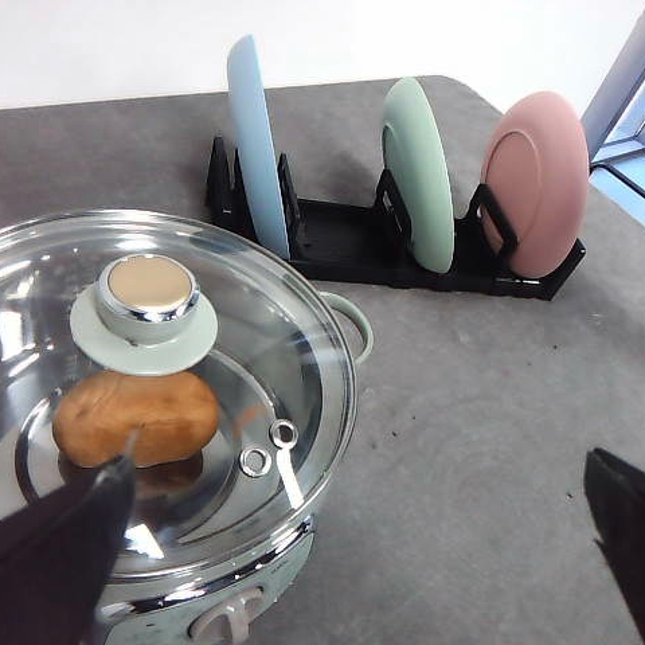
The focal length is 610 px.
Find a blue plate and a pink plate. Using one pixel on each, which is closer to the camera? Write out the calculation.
Blue plate: pixel (254, 141), depth ≈ 49.0 cm
Pink plate: pixel (535, 182), depth ≈ 62.6 cm
Depths: 49.0 < 62.6
Closer: blue plate
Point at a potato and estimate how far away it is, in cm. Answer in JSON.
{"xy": [137, 418], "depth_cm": 35.7}
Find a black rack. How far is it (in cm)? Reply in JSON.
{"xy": [364, 247], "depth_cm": 68.8}
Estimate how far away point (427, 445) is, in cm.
53.2
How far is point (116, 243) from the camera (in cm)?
40.3
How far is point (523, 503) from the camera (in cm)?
52.1
